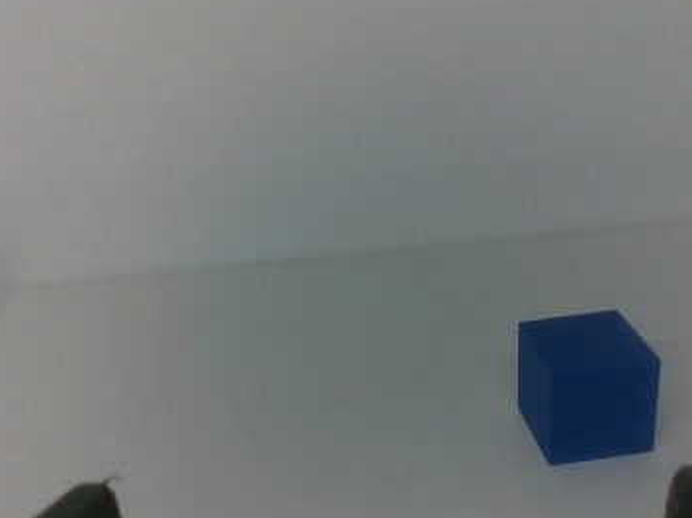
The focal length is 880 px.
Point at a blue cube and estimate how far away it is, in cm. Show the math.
Pixel: (589, 364)
Endpoints: (580, 316), (599, 458)
Span in pixels = sqrt((599 - 580)^2 + (458 - 316)^2) = 143 px
Real span ≈ 6.6 cm
Distance = focal length * real span / span in pixels = 880 * 6.6 / 143 = 40.6 cm
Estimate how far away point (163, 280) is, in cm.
62.4
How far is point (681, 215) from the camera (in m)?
0.65
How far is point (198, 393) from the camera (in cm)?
49.1
